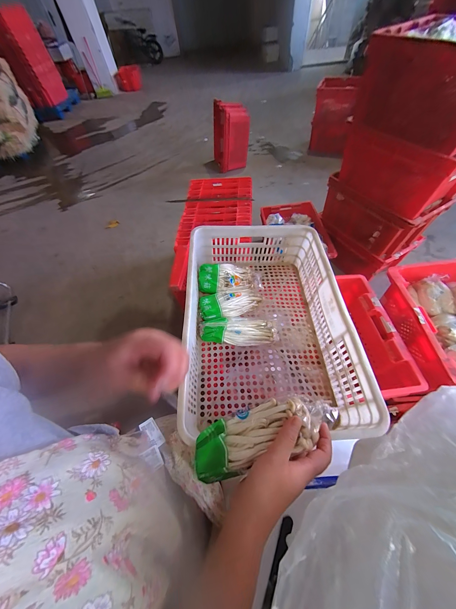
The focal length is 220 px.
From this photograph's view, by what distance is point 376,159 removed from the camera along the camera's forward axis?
1160 millimetres

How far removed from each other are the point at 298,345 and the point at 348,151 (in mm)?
1274

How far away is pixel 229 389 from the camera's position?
573 mm

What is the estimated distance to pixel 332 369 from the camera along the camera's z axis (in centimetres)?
58.7

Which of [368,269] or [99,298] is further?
[99,298]

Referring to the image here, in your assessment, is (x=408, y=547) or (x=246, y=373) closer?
(x=408, y=547)

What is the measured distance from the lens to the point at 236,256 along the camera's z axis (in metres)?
0.801

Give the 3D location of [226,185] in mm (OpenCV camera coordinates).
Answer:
(-12, -774, 1414)

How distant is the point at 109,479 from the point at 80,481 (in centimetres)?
2.4

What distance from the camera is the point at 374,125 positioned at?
1074 millimetres

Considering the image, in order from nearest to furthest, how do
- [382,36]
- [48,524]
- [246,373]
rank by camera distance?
[48,524] → [246,373] → [382,36]

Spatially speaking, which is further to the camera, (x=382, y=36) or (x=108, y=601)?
(x=382, y=36)

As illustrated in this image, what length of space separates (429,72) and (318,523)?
1.415 m

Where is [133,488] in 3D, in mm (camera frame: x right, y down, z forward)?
(-87, 169, 200)

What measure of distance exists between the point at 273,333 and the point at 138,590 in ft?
1.585

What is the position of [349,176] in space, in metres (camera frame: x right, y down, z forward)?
(0.744, -0.783, 1.330)

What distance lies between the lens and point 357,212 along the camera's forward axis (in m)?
1.373

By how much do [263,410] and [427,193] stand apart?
1.329 m

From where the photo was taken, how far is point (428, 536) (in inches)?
4.59

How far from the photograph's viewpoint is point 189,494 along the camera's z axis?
34.7 centimetres

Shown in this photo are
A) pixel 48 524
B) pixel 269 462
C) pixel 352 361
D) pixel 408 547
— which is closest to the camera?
pixel 408 547

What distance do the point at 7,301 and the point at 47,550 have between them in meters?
2.275

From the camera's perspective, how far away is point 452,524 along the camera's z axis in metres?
0.118
